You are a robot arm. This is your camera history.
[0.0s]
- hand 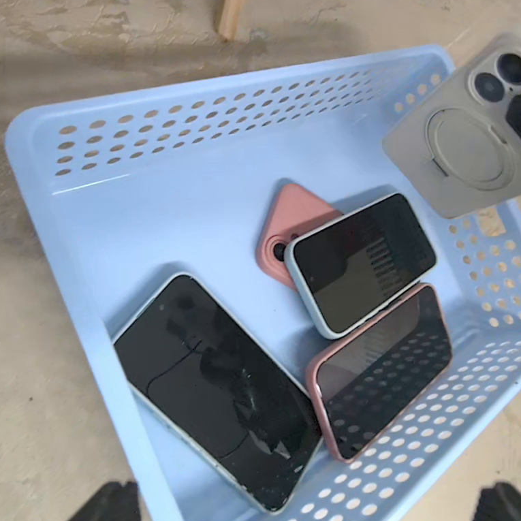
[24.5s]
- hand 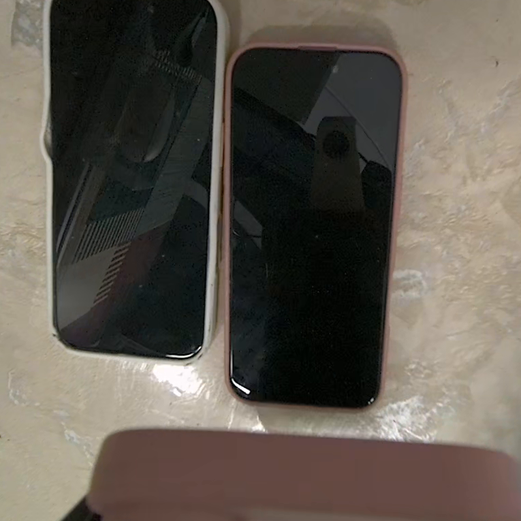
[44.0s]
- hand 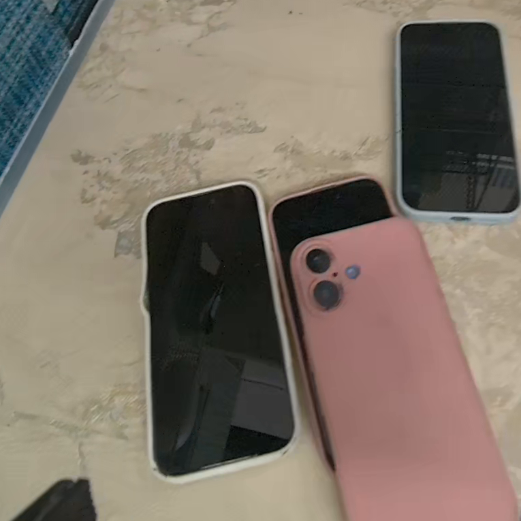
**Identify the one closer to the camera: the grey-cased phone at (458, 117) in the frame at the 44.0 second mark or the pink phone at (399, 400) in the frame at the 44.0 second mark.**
The pink phone.

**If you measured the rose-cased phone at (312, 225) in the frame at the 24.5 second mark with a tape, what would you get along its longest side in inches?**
5.7in.

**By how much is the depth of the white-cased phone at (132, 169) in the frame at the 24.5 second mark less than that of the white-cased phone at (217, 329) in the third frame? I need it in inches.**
2.1in.

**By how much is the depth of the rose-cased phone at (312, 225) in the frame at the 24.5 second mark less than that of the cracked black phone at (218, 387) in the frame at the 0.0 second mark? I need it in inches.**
3.7in.

